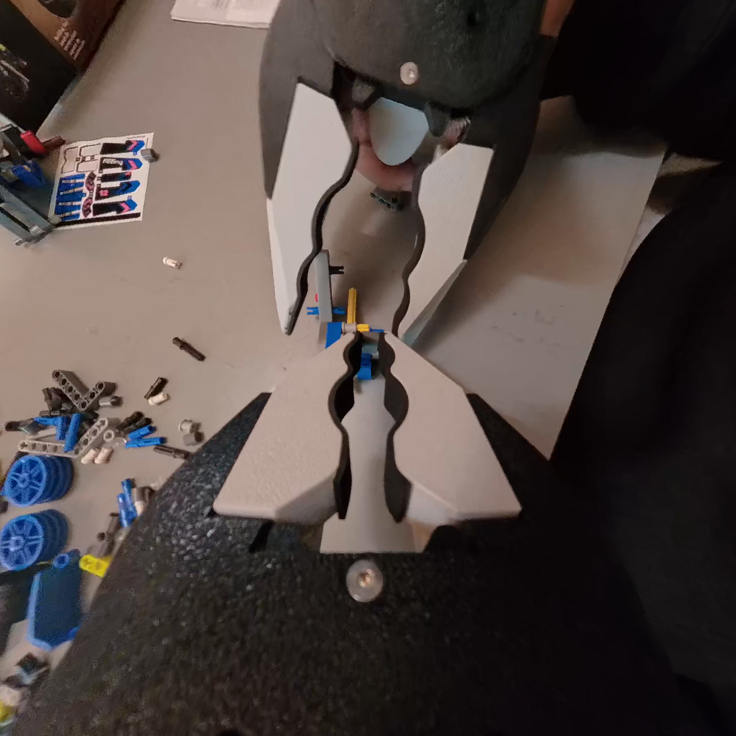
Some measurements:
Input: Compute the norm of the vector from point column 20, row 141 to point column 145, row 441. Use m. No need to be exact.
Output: Around 0.27 metres
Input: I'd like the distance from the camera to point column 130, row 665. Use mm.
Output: Around 41 millimetres
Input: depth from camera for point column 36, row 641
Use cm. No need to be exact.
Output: Around 16 centimetres
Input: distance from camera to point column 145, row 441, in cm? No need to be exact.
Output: Around 20 centimetres
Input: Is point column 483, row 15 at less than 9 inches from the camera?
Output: Yes
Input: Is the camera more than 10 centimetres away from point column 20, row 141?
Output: Yes
